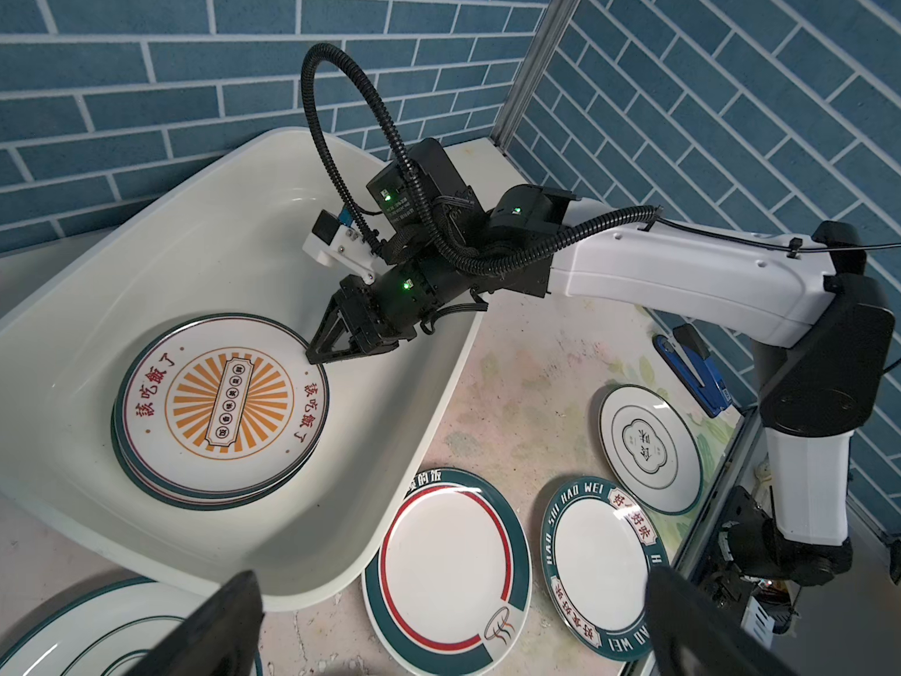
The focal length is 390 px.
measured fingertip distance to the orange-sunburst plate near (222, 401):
14.2 inches.
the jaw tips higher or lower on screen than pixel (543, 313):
Lower.
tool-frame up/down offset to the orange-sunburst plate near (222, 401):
Down 4.5 inches.
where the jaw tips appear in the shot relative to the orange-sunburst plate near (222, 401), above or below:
Below.
